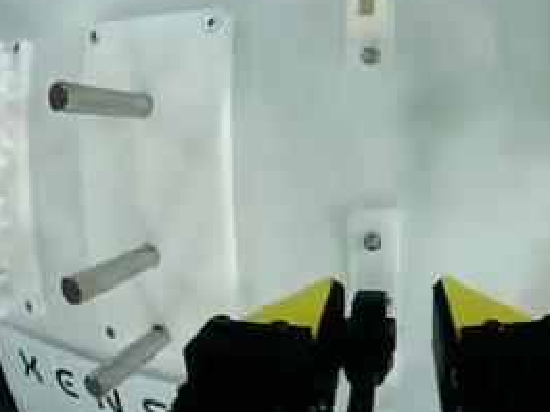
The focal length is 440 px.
- Find the distance between the white slot block located at <373, 239> and the small black plug located at <371, 346>. I need it in millimetres.
- 45mm
- Find the distance between the spot at <178, 153> and the spot at <268, 101>. I need it in millimetres.
- 34mm
- Find the distance between the spot at <30, 201> and the spot at <88, 287>. I need it in millimetres.
- 87mm
- Find the distance between the spot at <314, 105> and the spot at <454, 339>. I need it in millimetres.
- 80mm
- What's the z-distance of the white slot block located at <373, 239> from the camera (millimetres)?
- 131mm
- Please report the distance between the lens and the small black plug located at <371, 346>. I need it in millimetres.
- 93mm
- Please report the distance between the lens and the spot at <268, 101>. I need it in millimetres.
- 136mm
- Guess how far the spot at <30, 201> is from the lens. I need it in millimetres.
- 174mm
